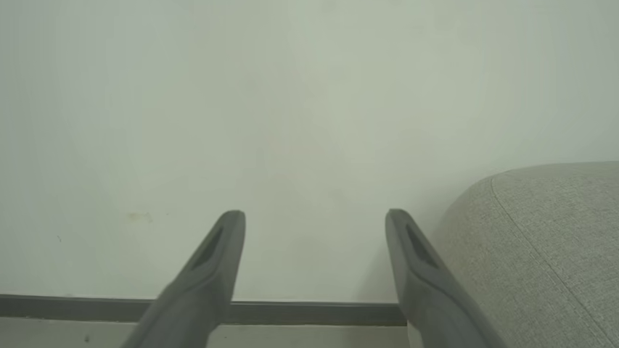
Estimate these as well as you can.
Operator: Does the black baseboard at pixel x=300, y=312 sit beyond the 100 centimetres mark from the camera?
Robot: no
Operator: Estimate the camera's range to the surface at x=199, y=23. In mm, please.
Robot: Close to 364 millimetres.
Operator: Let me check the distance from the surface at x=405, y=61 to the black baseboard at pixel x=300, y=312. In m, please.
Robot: 0.394 metres
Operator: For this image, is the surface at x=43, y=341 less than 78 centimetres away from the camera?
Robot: yes
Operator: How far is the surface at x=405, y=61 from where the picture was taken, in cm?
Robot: The depth is 36.6 centimetres.
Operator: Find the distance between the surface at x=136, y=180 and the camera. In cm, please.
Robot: Around 45.3 centimetres.
